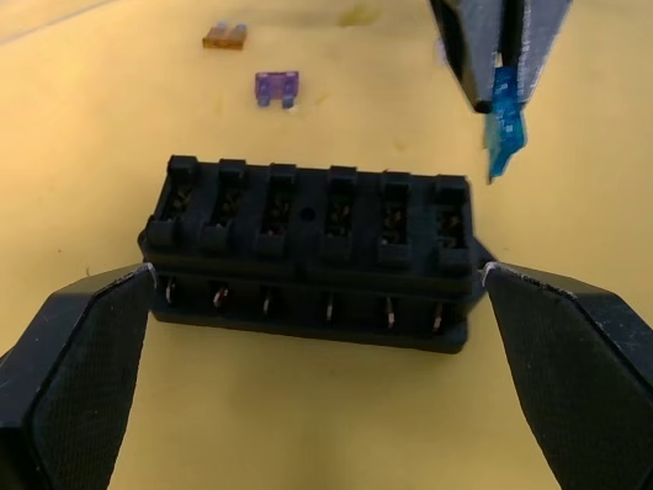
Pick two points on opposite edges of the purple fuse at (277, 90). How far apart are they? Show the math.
True size: about 1.8 cm
Edges: (255, 90), (298, 90)
Apparent size = 298 - 255 = 43 px
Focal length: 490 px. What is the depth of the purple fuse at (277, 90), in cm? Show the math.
Distance = focal length * true size / apparent size = 490 * 1.8 / 43 = 20.5 cm
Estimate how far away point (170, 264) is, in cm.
13.5
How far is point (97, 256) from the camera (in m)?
0.167
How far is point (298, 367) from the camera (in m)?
0.144
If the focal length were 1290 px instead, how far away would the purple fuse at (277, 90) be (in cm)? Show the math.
Distance = focal length * true size / apparent size = 1290 * 1.8 / 43 = 54.0 cm
